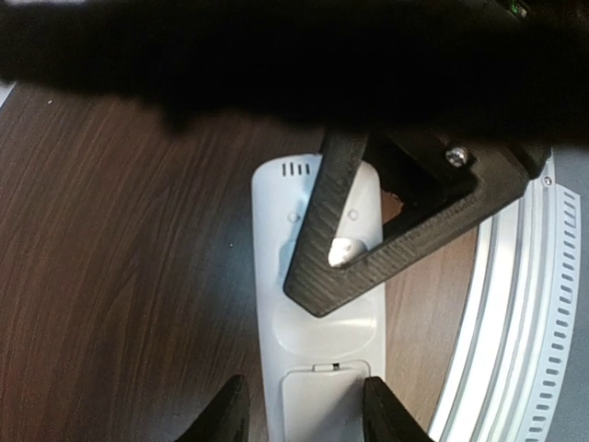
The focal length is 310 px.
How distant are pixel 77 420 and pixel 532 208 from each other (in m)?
0.477

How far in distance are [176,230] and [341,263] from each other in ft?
0.642

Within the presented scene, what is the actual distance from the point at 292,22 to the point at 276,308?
3.88 inches

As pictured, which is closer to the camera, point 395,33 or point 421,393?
point 395,33

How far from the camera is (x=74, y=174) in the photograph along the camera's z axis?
26.9 cm

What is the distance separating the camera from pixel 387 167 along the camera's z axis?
0.112 m

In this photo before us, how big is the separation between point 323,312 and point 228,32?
10.6 cm

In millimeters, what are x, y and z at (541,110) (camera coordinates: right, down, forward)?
(69, -35, 66)

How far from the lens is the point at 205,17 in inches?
3.71

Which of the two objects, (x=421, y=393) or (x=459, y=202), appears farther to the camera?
(x=421, y=393)

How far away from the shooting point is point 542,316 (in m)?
0.212

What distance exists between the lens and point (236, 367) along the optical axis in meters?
0.216

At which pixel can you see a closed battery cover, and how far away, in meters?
(317, 405), 0.090 meters

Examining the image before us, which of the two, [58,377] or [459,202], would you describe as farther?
[58,377]

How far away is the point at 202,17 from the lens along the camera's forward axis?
0.310 feet

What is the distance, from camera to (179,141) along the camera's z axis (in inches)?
10.70

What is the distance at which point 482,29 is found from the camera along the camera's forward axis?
62 mm

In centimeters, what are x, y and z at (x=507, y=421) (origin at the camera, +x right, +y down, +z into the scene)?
(17.5, 16.2, 18.9)

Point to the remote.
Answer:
(317, 331)
